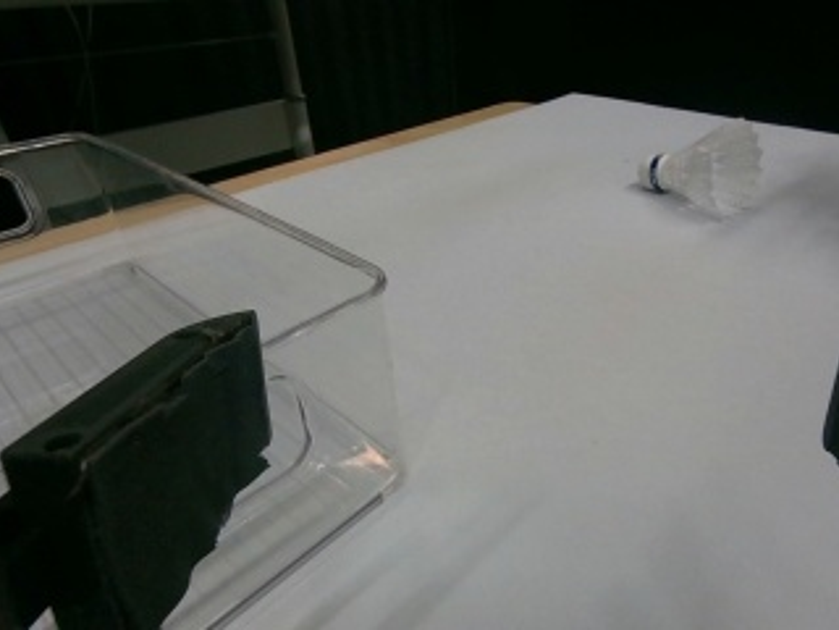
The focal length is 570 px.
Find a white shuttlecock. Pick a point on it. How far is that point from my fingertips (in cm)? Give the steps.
Where the fingertips would meet: at (541, 353), depth ≈ 11.4 cm
White shuttlecock: at (711, 166), depth ≈ 37.9 cm
Forward = object depth − fingertip depth = 37.9 − 11.4 = 26.5 cm
Right of the fingertips ≈ 13.6 cm
Down from the fingertips ≈ -10.7 cm
Straight-line distance = √(forward² + right² + down²) = √(26.5² + 13.6² + (-10.7)²) = 31.6 cm
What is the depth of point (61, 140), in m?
0.300
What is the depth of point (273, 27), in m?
1.384
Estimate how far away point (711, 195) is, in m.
0.386
